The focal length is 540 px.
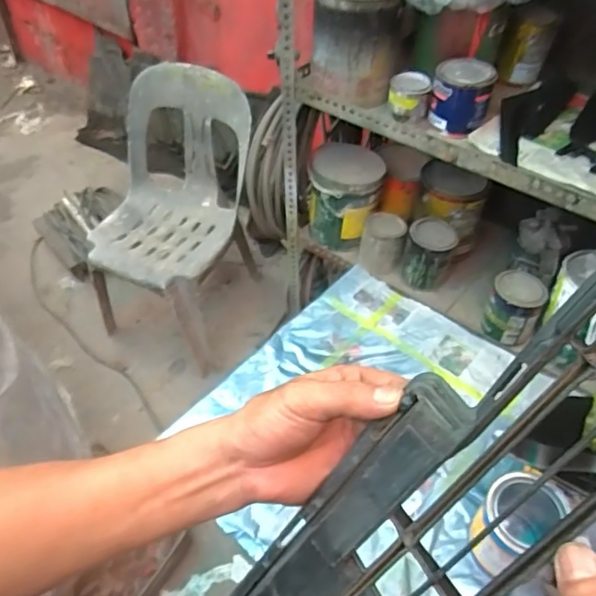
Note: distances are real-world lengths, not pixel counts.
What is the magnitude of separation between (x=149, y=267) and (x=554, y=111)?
1031 millimetres

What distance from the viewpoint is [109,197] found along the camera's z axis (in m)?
1.924

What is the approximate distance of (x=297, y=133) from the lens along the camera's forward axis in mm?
1139

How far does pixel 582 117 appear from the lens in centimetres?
94.9

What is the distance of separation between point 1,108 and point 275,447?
8.765 feet

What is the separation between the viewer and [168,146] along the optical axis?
2.173 meters

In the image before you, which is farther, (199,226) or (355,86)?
(199,226)

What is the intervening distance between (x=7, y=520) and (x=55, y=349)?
4.966ft

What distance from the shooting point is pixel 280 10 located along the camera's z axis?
0.940 metres

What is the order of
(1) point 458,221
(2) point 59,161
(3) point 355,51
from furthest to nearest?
(2) point 59,161
(1) point 458,221
(3) point 355,51

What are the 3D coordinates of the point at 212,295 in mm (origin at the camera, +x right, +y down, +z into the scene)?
(-293, -11, 1861)

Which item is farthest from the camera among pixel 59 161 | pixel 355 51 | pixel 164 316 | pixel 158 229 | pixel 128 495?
pixel 59 161

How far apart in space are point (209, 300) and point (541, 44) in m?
1.245

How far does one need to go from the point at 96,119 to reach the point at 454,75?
1.982m

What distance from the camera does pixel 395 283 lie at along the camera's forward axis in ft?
4.050

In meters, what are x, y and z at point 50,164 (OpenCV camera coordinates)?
(-1.013, -0.546, 2.214)

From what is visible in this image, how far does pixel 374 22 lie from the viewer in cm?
87.2

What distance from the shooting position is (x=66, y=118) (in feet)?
8.088

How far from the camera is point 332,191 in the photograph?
1180 mm

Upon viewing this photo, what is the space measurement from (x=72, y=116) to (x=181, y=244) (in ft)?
4.421

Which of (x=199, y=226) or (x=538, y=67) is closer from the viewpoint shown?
(x=538, y=67)

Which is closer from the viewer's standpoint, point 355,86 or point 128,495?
point 128,495

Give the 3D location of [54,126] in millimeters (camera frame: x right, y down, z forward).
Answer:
(-1085, -764, 2403)
